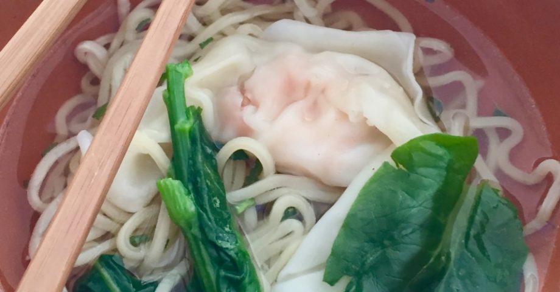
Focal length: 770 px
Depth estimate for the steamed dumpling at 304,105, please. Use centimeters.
I'd estimate 18.4 cm.
